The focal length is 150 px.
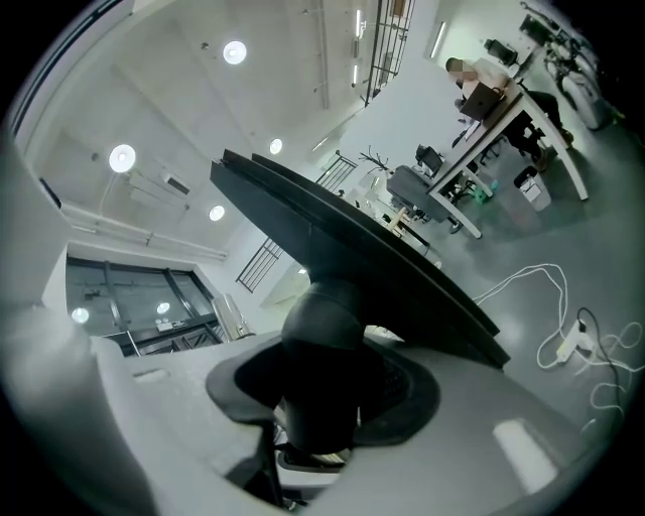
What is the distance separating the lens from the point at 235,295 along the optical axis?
406.9 centimetres
